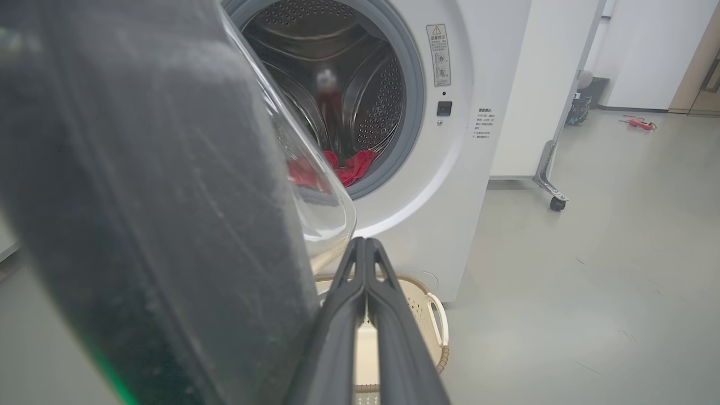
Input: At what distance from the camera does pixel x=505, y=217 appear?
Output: about 104.3 centimeters
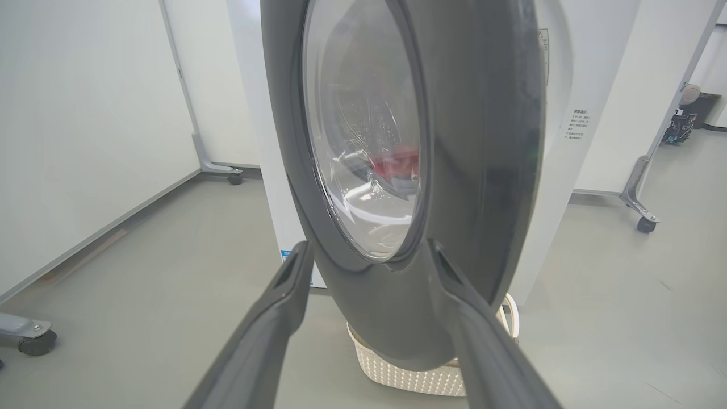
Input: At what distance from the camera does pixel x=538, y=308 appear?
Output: about 68.8 centimeters
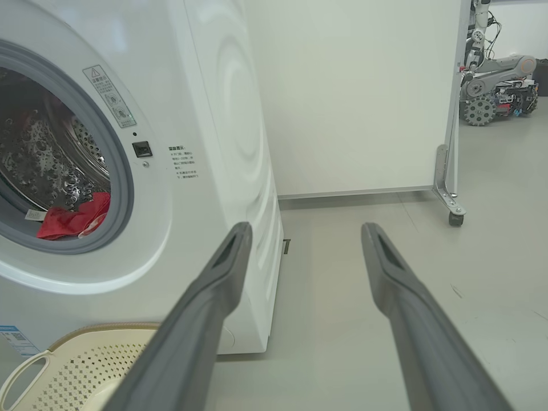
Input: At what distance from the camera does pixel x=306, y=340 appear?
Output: about 62.2 centimeters
